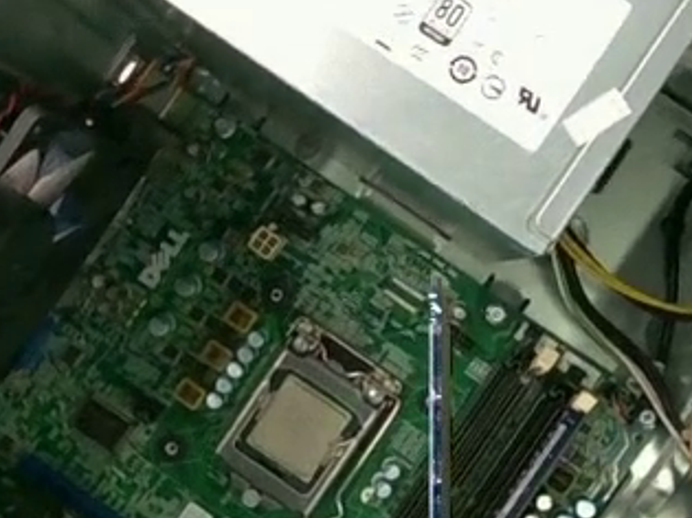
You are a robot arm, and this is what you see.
**Question:** How wide should I open the fingers to get around the CPU socket at (x=321, y=407)? Answer in a sentence.
**Answer:** From the image, the width of the CPU socket at (x=321, y=407) is estimated at 4.8 cm.

